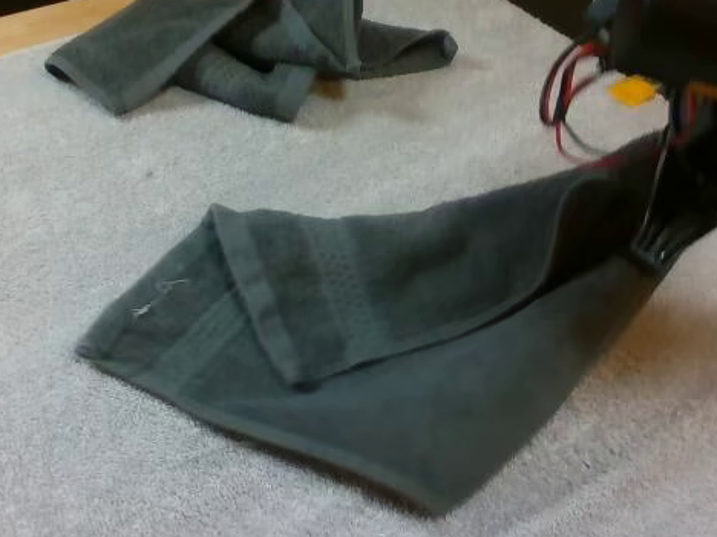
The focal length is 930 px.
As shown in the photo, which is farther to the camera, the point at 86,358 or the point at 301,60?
the point at 301,60

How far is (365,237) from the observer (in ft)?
1.77

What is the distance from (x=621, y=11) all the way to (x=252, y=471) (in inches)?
10.10

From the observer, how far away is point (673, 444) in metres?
0.49

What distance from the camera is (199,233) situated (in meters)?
0.54

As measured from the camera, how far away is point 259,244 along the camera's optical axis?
52.4 cm

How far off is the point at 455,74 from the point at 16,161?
0.32 metres

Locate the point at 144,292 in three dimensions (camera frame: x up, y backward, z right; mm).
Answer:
(-13, -494, -113)

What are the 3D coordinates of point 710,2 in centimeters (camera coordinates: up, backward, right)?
(9.4, -33.3, 12.4)

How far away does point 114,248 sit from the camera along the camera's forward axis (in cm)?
52.4

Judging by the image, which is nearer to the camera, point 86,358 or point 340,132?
point 86,358

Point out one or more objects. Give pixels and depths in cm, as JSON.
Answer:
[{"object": "crumpled towel", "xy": [239, 43], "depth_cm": 65.9}]

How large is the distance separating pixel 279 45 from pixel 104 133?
135mm

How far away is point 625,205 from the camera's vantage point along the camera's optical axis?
476mm

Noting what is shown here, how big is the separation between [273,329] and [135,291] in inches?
2.95

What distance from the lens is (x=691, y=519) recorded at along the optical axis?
1.505 feet

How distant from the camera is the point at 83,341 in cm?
46.9
